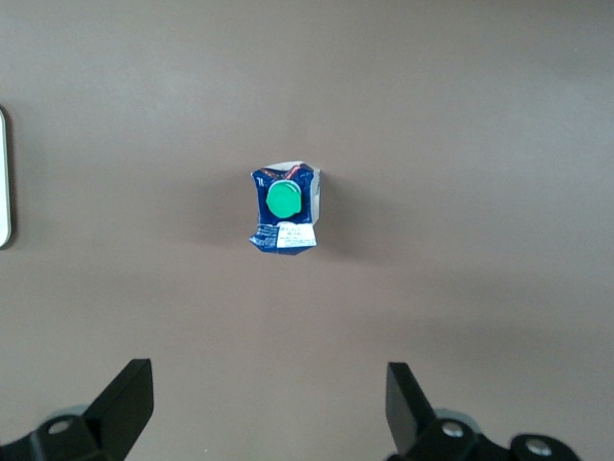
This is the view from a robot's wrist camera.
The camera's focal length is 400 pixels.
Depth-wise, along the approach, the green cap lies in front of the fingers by 8.0 in.
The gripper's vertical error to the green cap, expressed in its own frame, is 2.6 in up.
